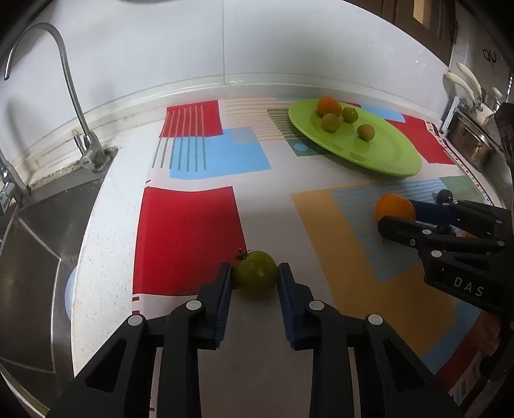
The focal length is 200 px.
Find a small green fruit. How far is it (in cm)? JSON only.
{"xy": [255, 273], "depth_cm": 10.6}
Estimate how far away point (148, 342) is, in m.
0.061
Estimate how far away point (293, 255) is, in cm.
14.0
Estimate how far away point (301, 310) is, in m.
0.077
